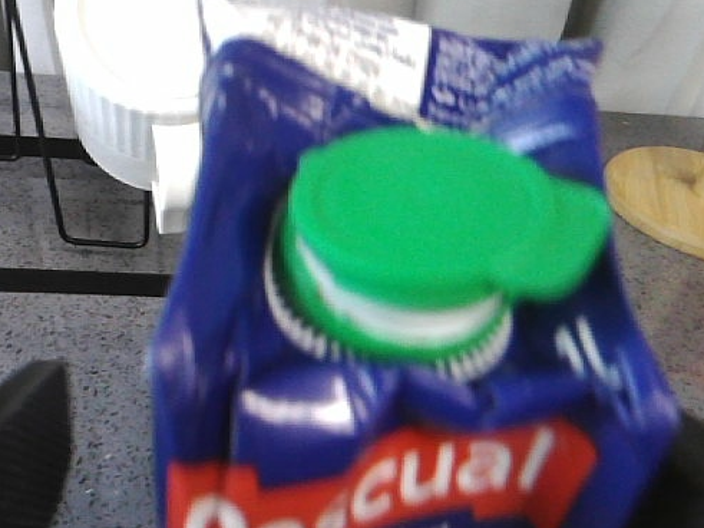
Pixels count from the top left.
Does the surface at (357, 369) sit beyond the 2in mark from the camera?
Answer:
yes
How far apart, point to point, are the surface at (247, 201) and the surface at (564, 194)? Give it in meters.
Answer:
roughly 0.036m
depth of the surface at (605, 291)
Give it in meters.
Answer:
roughly 0.079m
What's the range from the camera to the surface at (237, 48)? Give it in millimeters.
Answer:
roughly 89mm
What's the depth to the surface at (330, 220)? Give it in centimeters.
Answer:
roughly 7.2cm
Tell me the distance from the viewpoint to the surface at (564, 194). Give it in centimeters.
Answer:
roughly 8.0cm
